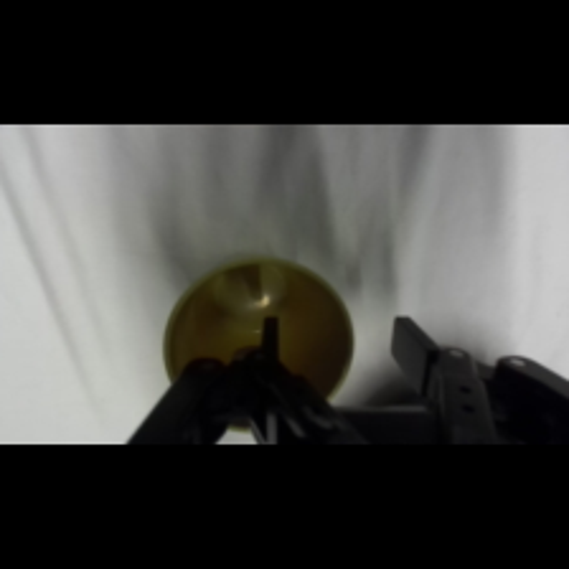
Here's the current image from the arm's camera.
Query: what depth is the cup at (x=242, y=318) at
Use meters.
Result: 0.184
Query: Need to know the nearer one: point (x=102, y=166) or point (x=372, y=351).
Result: point (x=102, y=166)
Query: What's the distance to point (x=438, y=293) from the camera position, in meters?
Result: 0.216
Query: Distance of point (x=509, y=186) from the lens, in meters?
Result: 0.203
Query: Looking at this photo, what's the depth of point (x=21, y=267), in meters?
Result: 0.181
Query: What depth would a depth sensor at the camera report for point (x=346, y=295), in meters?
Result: 0.209
